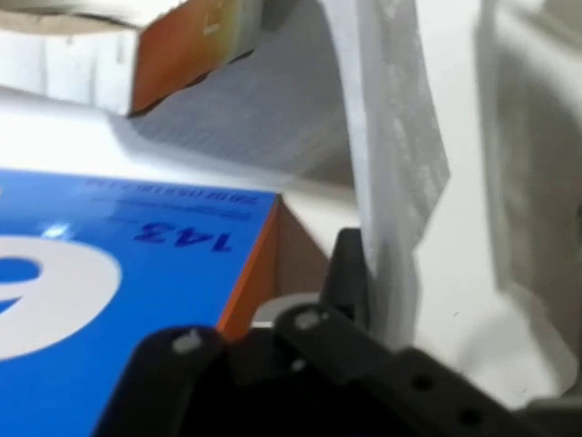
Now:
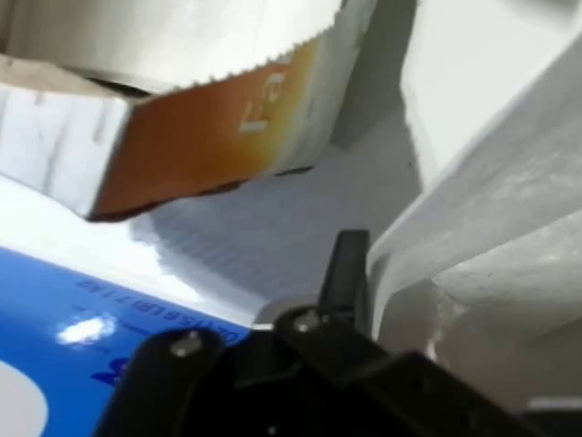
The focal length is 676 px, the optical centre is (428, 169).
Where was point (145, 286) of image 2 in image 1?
[139, 174]
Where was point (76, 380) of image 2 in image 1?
[126, 243]
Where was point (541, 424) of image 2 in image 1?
on the gripper
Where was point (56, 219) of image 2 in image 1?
[48, 137]
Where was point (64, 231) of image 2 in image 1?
[58, 145]
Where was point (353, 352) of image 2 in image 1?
on the gripper
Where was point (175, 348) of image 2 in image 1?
on the gripper
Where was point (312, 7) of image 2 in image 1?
out of view
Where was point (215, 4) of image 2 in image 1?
out of view
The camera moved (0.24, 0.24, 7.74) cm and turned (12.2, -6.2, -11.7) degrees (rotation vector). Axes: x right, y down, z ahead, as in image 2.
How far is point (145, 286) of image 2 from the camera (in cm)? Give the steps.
Same point in image 1: (139, 174)
Lens distortion: small
Corrected for the turn = (139, 174) rotated by (-12.2, 6.2, 11.7) degrees = (208, 266)
Parallax in x = 208 - 145 = 63 px
Pixels from centre = 208 - 428 = -220 px
Depth = (focal length · move right - pixels from centre · move ahead) / parallax = (676 · 0.24 - (-220) · 7.74) / 63 = (162.24 - (-1702.8)) / 63 = 1865.04 / 63 = 29.6 cm
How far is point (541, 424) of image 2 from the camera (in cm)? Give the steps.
Same point in image 1: it moves with the camera, so can't triangulate
Depth ≈ 9.5 cm
